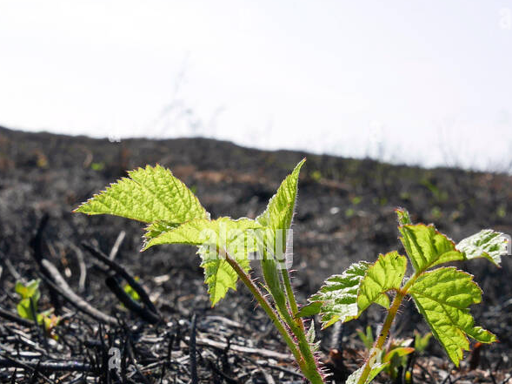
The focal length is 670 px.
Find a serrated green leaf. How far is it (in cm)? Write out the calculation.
Position in the image: (147, 198)
Opposite edges: (75, 209), (197, 198)
Size in pixels = sqrt((197 - 75)**2 + (209 - 198)**2) = 122 px
True size ~ 3.9 cm
Distance from the camera = focal length * true size / size in pixels = 670 * 3.9 / 122 = 21.4 cm
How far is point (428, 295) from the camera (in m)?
0.207
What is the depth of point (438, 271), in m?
0.205
